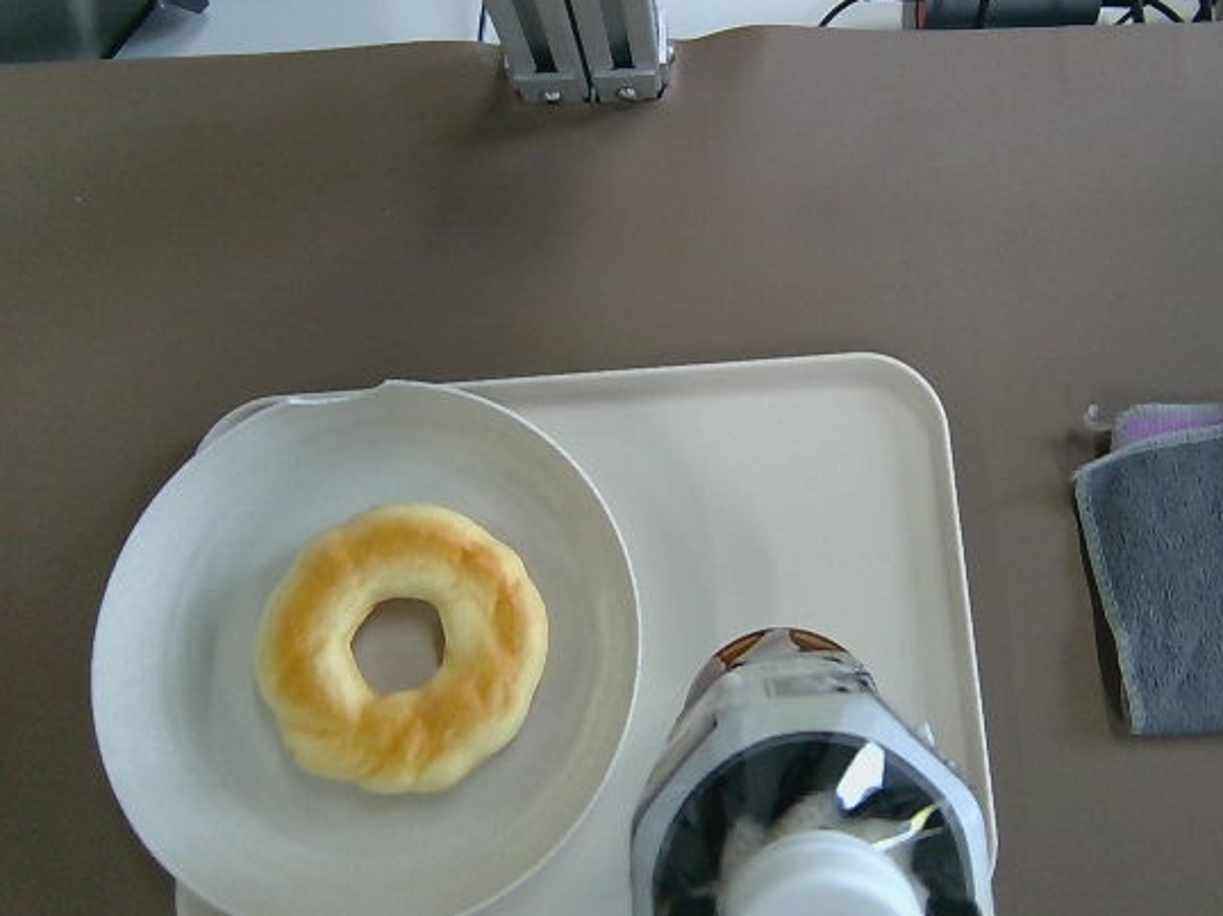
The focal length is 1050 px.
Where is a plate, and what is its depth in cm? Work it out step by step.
Pixel: (285, 846)
Endpoints: (94, 656), (637, 656)
Size in the image = 637 - 94 = 543 px
Actual size ≈ 19.8 cm
Depth = focal length * actual size / size in the image = 1050 * 19.8 / 543 = 38.3 cm
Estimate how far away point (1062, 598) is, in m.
0.423
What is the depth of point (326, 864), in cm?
39.2
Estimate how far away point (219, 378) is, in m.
0.443
